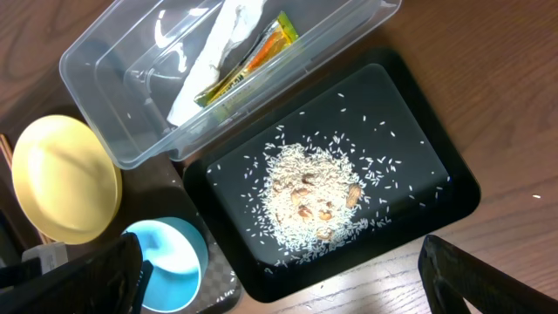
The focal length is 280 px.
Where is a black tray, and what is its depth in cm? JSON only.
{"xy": [372, 88], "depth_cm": 30.5}
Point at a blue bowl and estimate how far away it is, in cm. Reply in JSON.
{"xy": [185, 264], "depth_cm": 38.7}
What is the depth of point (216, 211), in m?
0.362
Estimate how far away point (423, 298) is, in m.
0.320
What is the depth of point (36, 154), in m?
0.425
